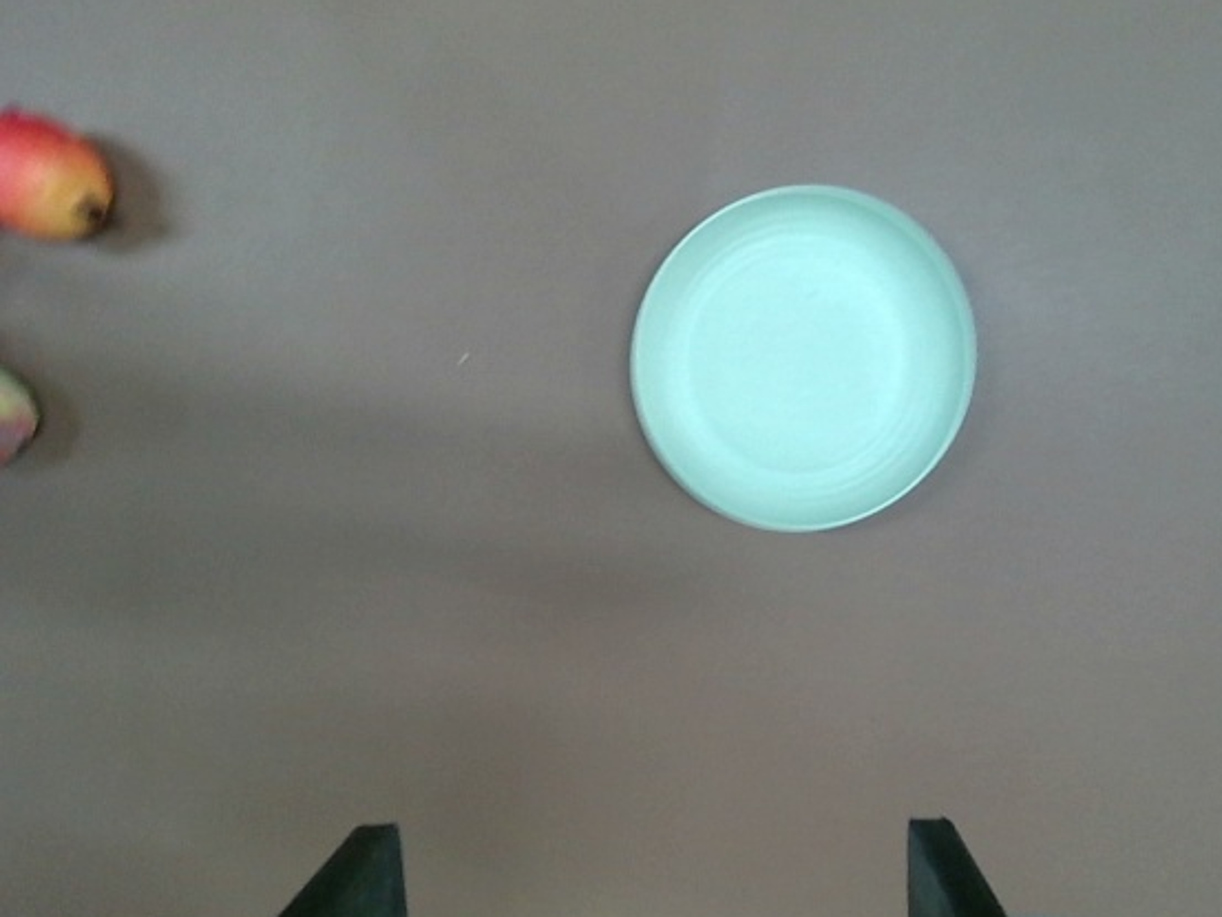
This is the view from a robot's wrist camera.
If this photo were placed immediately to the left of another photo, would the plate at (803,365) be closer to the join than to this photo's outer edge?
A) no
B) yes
B) yes

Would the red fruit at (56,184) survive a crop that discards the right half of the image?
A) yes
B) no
A) yes

